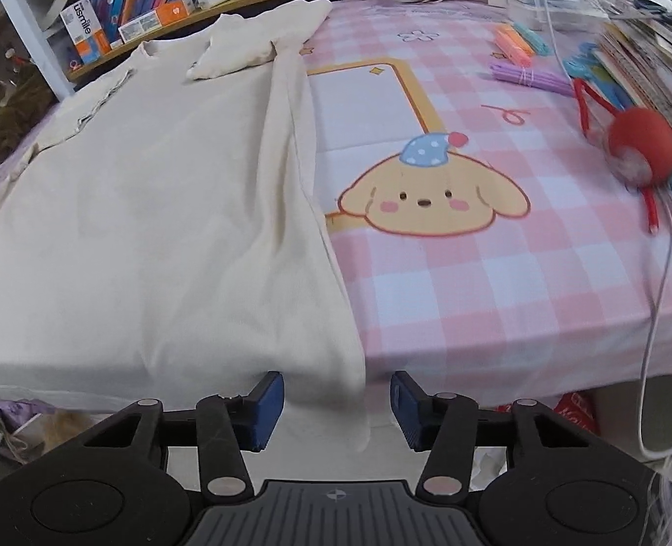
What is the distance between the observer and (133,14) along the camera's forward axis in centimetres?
52.5

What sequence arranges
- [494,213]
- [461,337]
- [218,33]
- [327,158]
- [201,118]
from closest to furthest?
[461,337]
[494,213]
[327,158]
[201,118]
[218,33]

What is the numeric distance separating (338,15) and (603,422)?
0.929 metres

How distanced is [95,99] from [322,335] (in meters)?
0.570

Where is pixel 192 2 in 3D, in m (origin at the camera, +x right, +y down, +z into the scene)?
(-0.274, -0.529, 0.530)

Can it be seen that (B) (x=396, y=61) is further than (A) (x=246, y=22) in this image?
No

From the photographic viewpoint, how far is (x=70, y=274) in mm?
214

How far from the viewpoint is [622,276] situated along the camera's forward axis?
148 mm

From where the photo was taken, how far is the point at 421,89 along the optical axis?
0.264 metres

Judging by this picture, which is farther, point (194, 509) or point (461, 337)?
point (461, 337)

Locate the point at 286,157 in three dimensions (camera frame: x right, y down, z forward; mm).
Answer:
(-30, -70, 215)

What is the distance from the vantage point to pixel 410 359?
0.497ft

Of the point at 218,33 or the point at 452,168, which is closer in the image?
the point at 452,168

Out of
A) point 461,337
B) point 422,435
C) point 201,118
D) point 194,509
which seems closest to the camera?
point 194,509

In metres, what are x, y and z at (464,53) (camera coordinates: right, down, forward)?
(0.126, -0.217, 0.299)

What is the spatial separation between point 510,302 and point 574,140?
150 mm

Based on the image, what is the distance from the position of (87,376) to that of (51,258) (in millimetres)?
126

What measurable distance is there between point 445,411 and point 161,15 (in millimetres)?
756

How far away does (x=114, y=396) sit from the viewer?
17.7 cm

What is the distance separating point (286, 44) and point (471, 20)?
9.46 inches

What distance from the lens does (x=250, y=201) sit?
20.9 centimetres

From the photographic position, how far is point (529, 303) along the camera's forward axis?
15.1cm

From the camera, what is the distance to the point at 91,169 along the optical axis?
0.975 ft
